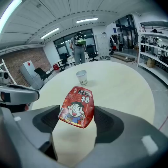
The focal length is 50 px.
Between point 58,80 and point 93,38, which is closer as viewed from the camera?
point 58,80

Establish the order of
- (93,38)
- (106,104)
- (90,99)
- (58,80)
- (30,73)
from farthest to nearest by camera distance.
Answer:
(93,38), (30,73), (58,80), (106,104), (90,99)

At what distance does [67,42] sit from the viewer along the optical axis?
356.8cm

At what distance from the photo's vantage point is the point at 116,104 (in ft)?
0.669

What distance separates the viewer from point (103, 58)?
10.976ft

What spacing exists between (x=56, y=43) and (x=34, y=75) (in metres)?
3.815

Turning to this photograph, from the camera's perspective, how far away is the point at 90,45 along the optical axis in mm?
2823

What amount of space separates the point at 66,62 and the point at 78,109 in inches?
177.48

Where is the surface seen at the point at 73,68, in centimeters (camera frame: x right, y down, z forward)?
(-15.3, -21.9, 69.5)

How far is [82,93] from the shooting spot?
0.355ft

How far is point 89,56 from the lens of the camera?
2929 millimetres

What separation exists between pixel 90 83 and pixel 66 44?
5.206 m

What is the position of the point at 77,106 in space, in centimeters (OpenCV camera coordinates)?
(-1.2, 4.6, 9.5)

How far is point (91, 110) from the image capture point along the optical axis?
9.5cm

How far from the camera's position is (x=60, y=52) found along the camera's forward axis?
4.015m

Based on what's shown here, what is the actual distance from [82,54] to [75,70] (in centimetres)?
134.4

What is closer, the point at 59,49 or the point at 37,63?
the point at 37,63
